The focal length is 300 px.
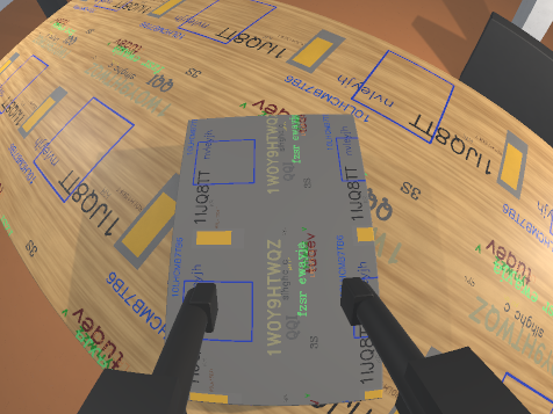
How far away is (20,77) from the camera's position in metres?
0.395

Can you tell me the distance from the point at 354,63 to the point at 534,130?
1305 millimetres

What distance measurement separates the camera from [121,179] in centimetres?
29.6

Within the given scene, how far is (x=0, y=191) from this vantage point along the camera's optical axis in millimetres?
296

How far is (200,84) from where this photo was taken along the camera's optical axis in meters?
0.346

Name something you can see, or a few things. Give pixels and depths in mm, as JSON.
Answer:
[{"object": "box", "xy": [275, 259], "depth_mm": 211}]

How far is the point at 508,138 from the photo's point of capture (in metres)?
0.310

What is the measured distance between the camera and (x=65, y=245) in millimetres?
267

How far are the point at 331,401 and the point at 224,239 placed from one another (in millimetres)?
139

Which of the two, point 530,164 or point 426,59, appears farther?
point 426,59

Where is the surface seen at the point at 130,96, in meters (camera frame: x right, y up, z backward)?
(-0.189, 0.144, -0.344)

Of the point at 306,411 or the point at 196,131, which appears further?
the point at 196,131

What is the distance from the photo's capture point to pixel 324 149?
24.6 cm

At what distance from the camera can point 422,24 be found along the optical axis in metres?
1.352

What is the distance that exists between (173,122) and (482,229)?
1.177ft

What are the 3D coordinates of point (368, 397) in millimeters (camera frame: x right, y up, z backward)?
(64, -129, -172)

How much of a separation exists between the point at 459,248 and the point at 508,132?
197mm

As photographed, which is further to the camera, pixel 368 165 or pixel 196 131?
pixel 368 165
